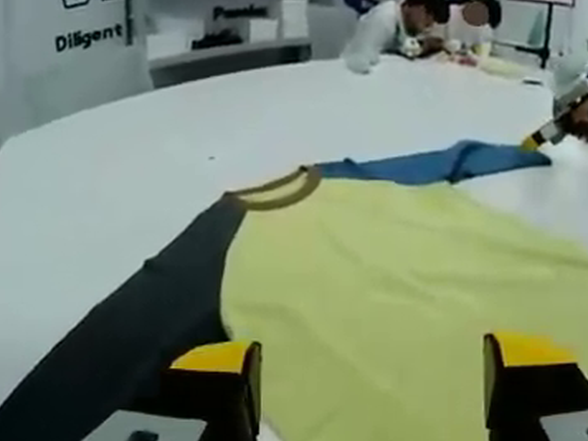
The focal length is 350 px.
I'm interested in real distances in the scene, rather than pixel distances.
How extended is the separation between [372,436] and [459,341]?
0.11m

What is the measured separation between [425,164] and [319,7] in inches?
74.38

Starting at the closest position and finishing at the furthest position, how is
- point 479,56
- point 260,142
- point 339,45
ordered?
point 260,142, point 479,56, point 339,45

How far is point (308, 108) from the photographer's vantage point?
29.02 inches

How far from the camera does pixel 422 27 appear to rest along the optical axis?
157.7 cm

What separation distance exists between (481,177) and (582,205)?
0.536ft

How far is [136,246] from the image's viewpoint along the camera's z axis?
0.37m

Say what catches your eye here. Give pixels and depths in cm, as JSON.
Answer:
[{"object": "yellow T-shirt", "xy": [400, 299], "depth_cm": 29.0}, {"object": "dark grey sleeve", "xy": [114, 350], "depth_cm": 25.6}, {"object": "blue sleeve", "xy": [443, 164], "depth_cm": 49.1}, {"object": "white table", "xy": [106, 184], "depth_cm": 49.2}]

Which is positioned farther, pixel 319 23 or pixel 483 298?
pixel 319 23

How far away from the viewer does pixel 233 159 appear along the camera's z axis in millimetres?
539

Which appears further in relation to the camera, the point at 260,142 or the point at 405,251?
the point at 260,142

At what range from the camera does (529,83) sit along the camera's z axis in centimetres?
104.1

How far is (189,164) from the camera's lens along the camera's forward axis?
1.746 feet

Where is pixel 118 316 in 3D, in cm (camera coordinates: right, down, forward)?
(-16.6, 8.9, 28.7)

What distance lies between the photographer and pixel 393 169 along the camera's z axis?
1.591 feet

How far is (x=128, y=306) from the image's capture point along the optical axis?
0.30m

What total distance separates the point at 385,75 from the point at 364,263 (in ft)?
2.91

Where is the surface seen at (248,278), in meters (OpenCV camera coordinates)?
(-0.044, 0.054, 0.324)
